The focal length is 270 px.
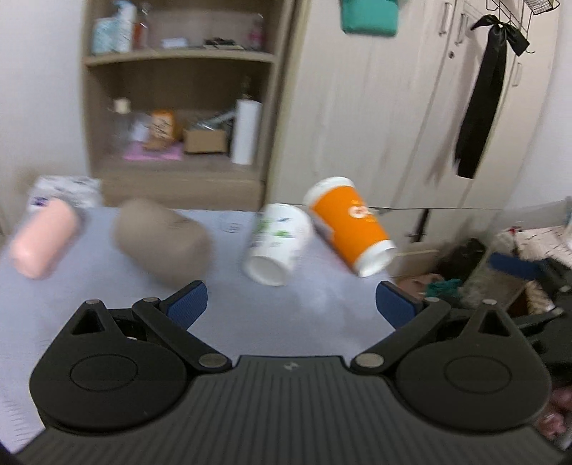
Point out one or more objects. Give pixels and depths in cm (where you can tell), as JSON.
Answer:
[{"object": "pink cup", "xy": [44, 237]}, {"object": "brown cup", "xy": [163, 245], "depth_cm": 24.3}, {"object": "white table cloth", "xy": [315, 304], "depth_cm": 29.9}, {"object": "orange cup", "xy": [352, 229], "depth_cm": 34.2}]

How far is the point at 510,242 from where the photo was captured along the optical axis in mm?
682

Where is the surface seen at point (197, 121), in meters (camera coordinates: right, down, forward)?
(-0.303, -0.334, 0.805)

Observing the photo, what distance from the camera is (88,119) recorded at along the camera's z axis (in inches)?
19.06

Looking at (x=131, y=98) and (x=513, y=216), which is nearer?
(x=131, y=98)

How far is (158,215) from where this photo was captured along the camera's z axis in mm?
257

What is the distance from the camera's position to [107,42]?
1.290 ft

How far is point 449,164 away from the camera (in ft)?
2.40

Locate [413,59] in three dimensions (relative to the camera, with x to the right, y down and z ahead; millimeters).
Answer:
(300, -391, 505)

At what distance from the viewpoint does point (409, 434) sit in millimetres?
35

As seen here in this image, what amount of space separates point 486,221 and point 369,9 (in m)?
1.09

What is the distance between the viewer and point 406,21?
439 millimetres

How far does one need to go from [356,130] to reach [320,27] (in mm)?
263

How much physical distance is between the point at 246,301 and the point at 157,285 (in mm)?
105

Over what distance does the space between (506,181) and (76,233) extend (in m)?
1.43

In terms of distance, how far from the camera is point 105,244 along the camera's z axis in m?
0.30

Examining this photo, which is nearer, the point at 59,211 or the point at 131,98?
the point at 59,211

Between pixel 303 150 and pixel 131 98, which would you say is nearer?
pixel 303 150
